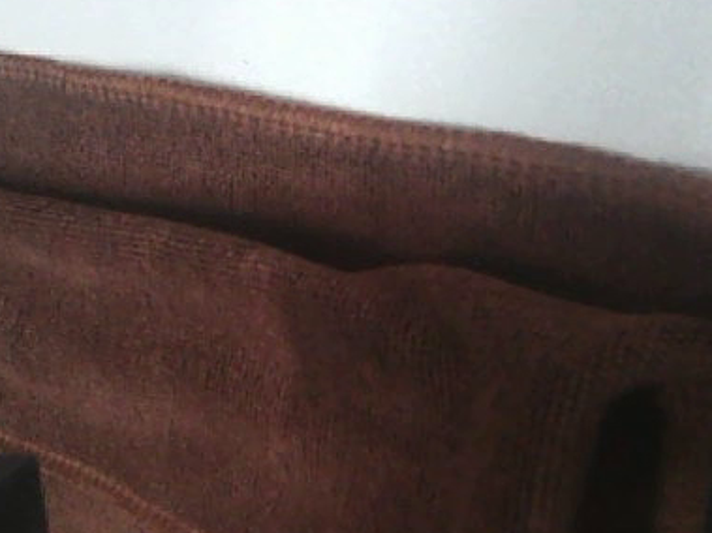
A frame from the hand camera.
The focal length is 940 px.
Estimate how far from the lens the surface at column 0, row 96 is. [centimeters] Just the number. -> 19.4
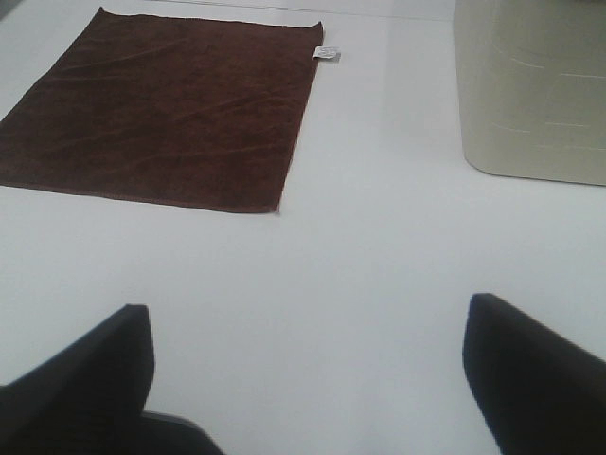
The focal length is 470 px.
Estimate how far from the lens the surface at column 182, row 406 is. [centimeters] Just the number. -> 33.1
